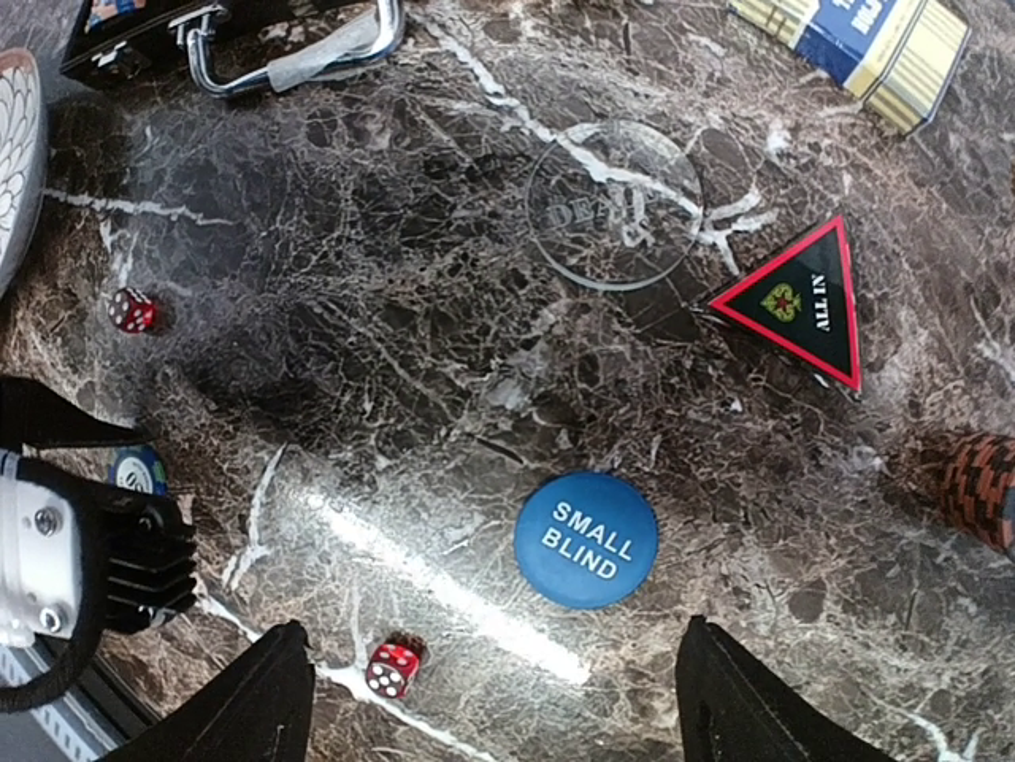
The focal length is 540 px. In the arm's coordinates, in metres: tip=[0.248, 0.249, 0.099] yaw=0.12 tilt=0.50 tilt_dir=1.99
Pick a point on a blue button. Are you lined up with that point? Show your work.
Blue button: at (587, 532)
Spot straight below the gripper: (536, 543)
Gap right in the image ~ 0.018 m
Gap up in the image ~ 0.004 m
Image right, in the arm's axes = (cos(yaw), sin(yaw)) = (cos(0.12), sin(0.12)) = (0.993, 0.120)
Image up, in the arm's axes = (-sin(yaw), cos(yaw)) = (-0.120, 0.993)
Move = gap right * image right + gap up * image up = 0.018 * (0.993, 0.120) + 0.004 * (-0.120, 0.993) = (0.017, 0.006) m
New position = tip + move = (0.248, 0.249) + (0.017, 0.006) = (0.265, 0.255) m
Distance to move = sqrt(0.017**2 + 0.006**2) = 0.018 m
Lined up (within 0.02 m)? 0.018 < 0.02, so yes
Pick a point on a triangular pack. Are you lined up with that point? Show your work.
Triangular pack: at (798, 300)
Spot straight below the gripper: (536, 543)
Gap right in the image ~ 0.088 m
Gap up in the image ~ 0.080 m
Image right, in the arm's axes = (cos(yaw), sin(yaw)) = (cos(0.12), sin(0.12)) = (0.993, 0.120)
Image up, in the arm's axes = (-sin(yaw), cos(yaw)) = (-0.120, 0.993)
Move = gap right * image right + gap up * image up = 0.088 * (0.993, 0.120) + 0.080 * (-0.120, 0.993) = (0.078, 0.090) m
New position = tip + move = (0.248, 0.249) + (0.078, 0.090) = (0.326, 0.339) m
Distance to move = sqrt(0.078**2 + 0.090**2) = 0.119 m
Lined up (within 0.02 m)? 0.119 >= 0.02, so no
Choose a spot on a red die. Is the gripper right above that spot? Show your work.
Red die: at (132, 310)
Spot straight below the gripper: (536, 543)
Gap right in the image ~ -0.171 m
Gap up in the image ~ 0.087 m
Image right, in the arm's axes = (cos(yaw), sin(yaw)) = (cos(0.12), sin(0.12)) = (0.993, 0.120)
Image up, in the arm's axes = (-sin(yaw), cos(yaw)) = (-0.120, 0.993)
Move = gap right * image right + gap up * image up = -0.171 * (0.993, 0.120) + 0.087 * (-0.120, 0.993) = (-0.180, 0.066) m
New position = tip + move = (0.248, 0.249) + (-0.180, 0.066) = (0.068, 0.315) m
Distance to move = sqrt((-0.180)**2 + 0.066**2) = 0.192 m
Lined up (within 0.02 m)? 0.192 >= 0.02, so no
